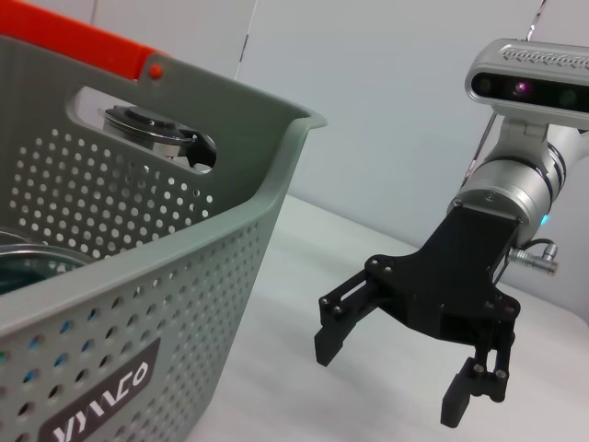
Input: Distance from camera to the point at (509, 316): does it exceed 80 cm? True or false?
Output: false
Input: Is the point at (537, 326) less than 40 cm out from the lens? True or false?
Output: false
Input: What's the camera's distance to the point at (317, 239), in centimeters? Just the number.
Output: 70.8
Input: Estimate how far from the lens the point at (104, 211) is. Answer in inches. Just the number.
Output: 15.0
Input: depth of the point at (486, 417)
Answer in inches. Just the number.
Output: 17.4
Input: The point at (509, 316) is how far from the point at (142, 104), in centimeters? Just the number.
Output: 25.4
